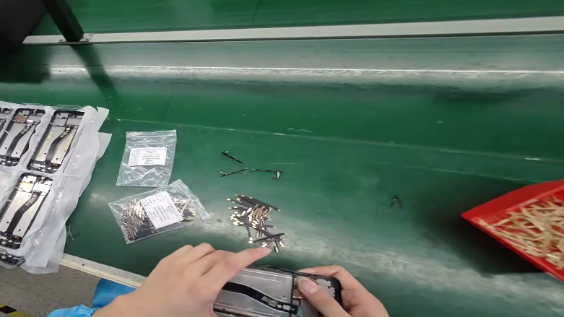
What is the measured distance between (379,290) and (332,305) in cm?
15.1

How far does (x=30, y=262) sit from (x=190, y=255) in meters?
0.276

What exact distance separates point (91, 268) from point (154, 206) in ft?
0.608

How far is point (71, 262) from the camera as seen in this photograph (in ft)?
0.815

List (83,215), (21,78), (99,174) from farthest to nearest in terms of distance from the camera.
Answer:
(21,78) → (99,174) → (83,215)

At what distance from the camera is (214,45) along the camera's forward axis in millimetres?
576

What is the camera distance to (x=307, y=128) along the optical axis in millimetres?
501

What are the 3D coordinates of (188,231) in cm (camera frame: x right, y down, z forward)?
(-12.5, 15.1, 33.6)

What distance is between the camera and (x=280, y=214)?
396 mm

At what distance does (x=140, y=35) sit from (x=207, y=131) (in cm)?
41.2

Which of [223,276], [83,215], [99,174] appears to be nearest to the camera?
[223,276]

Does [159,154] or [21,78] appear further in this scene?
[21,78]

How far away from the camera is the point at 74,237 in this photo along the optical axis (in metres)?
0.270

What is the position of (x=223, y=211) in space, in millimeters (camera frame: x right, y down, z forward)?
(-76, 110, 370)

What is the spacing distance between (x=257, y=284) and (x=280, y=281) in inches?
1.03

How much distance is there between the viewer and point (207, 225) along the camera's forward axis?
1.157ft

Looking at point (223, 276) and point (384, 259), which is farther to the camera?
point (384, 259)

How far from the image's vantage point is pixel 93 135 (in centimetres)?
33.4

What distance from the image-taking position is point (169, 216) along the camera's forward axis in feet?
1.073

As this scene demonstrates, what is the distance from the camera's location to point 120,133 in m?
0.395

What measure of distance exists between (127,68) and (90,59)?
0.551ft

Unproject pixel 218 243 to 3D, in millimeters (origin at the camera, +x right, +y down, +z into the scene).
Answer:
(-78, 175, 348)

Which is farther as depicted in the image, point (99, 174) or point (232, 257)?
point (99, 174)
